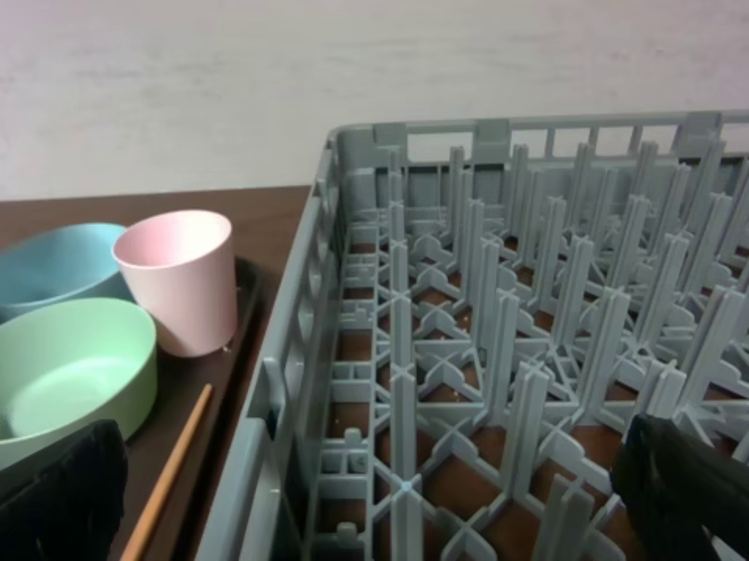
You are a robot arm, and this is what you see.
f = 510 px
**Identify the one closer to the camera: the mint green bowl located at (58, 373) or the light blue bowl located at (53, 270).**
mint green bowl

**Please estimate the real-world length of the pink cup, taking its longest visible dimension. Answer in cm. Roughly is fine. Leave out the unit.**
10

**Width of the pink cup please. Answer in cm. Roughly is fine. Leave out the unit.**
6

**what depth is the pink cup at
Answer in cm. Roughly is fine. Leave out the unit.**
31

